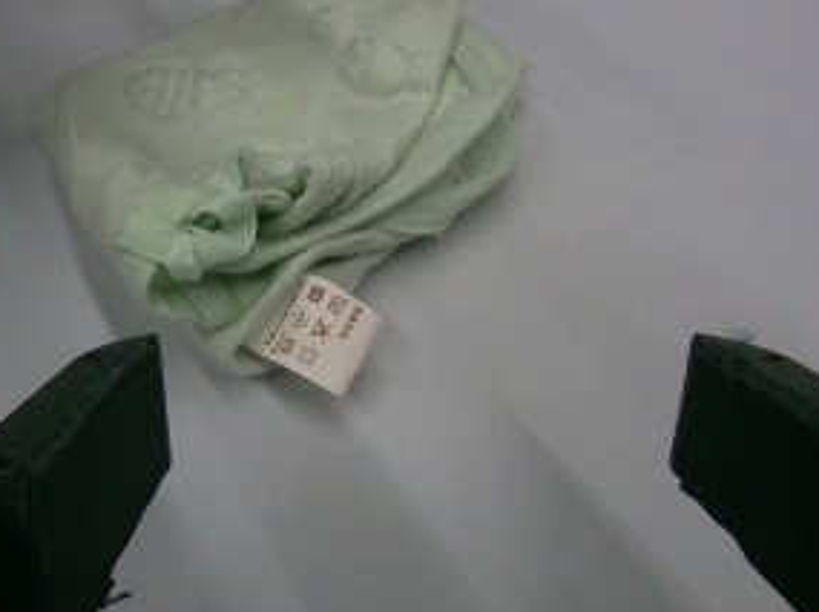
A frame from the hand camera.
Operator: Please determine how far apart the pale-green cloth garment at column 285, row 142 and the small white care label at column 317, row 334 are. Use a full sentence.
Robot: The 3D distance between the pale-green cloth garment at column 285, row 142 and the small white care label at column 317, row 334 comes to 5.7 cm.
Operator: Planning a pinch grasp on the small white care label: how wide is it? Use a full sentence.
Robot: The small white care label measures 2.4 cm across.
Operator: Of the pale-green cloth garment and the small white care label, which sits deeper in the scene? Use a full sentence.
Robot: Of the pale-green cloth garment and the small white care label, the one sitting further away is the pale-green cloth garment.
